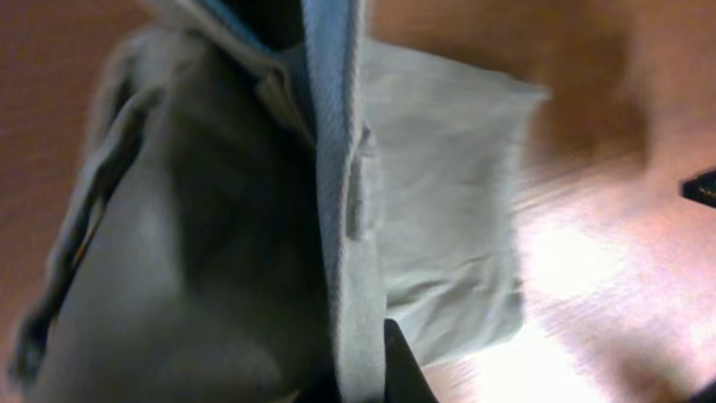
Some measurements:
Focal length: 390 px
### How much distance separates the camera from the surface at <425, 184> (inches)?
13 inches.

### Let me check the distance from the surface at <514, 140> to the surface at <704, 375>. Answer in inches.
16 inches.

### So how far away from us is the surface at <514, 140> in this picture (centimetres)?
36 centimetres.

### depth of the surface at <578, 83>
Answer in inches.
15 inches.

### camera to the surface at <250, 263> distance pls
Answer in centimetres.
26 centimetres.

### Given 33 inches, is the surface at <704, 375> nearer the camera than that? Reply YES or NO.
YES.

